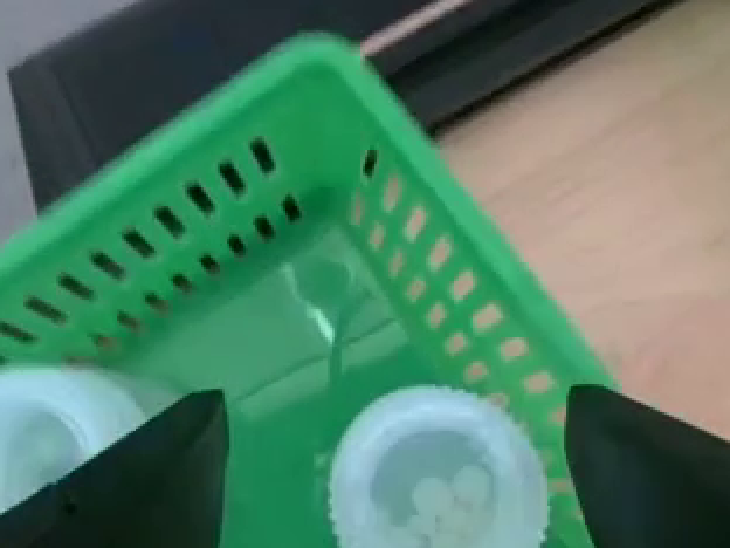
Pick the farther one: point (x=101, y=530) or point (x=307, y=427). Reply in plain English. Point (x=307, y=427) lies farther out.
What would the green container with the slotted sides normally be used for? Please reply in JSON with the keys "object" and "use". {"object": "green plastic basket", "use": "holding and organizing small items"}
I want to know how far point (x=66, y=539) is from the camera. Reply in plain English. Somewhere near 62 mm.
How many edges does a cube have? A cube has 12 edges.
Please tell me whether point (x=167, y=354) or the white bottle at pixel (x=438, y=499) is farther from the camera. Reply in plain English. Point (x=167, y=354) is the farther one.
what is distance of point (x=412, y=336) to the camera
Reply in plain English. The camera is 166 mm from point (x=412, y=336).
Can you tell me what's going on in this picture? A close-up view shows two dark gripper fingers reaching over a green plastic basket that holds two whitish round containers, with a pale wood-like surface and a dark object behind it.
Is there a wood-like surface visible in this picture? Yes, a light wood-like surface is visible on the right side.
